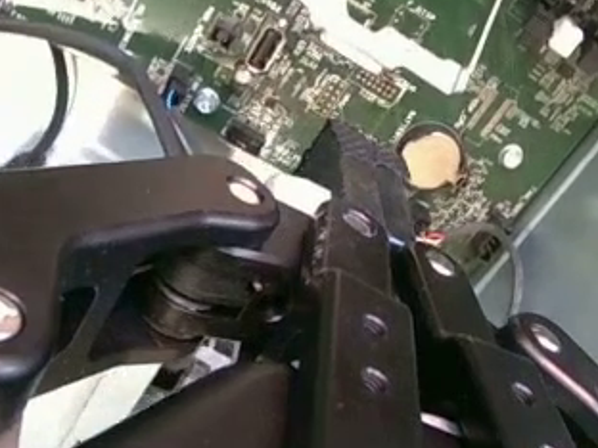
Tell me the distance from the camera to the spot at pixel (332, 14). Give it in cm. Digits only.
18.2
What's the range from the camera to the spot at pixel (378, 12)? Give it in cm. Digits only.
22.9
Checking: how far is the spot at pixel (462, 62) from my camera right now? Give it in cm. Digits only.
23.6
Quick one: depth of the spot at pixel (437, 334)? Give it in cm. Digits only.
10.8
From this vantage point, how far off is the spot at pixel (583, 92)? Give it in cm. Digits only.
24.2
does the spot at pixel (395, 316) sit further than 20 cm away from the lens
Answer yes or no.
No
